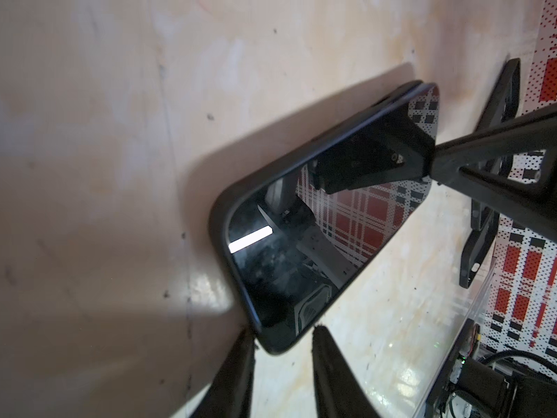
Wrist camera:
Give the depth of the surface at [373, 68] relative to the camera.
Measured from the camera, the surface at [373, 68] is 11.2cm away.

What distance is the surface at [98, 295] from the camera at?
Looking through the camera, the surface at [98, 295] is about 6.3cm away.

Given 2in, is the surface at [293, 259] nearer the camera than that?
no

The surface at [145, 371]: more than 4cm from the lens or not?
yes

